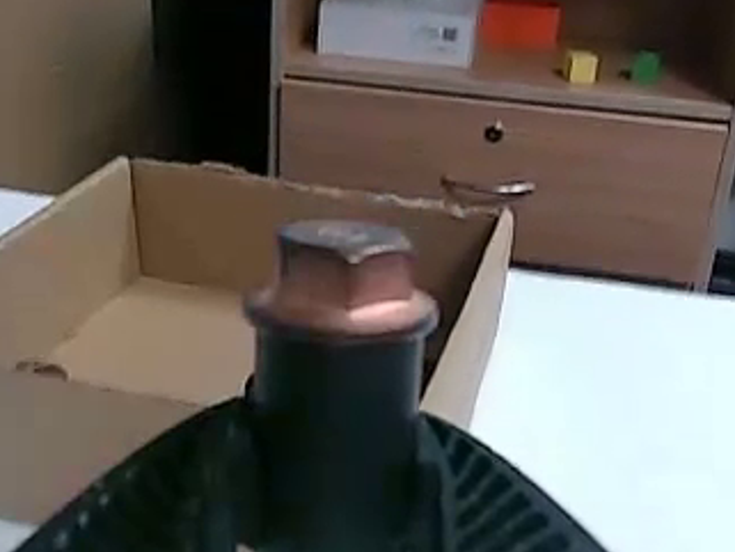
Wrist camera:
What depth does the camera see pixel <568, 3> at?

1.45 m

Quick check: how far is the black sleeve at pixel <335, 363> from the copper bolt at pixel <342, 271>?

0.01 m

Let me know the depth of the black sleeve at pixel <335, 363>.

0.12 m

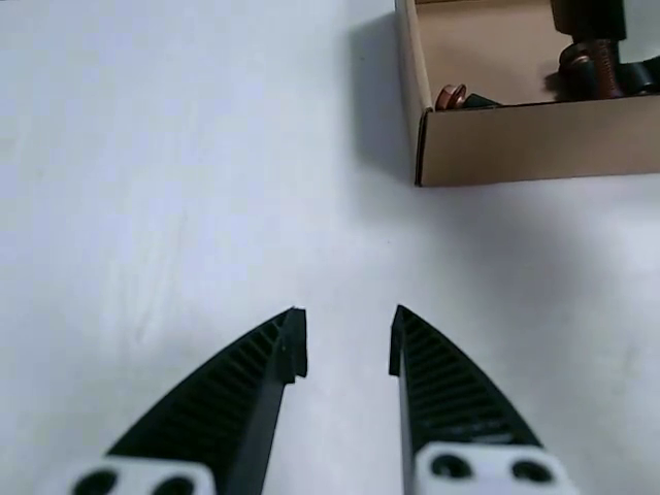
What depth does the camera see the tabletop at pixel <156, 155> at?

0.27 m

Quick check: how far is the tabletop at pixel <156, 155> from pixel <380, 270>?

0.15 m

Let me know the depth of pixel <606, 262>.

0.21 m

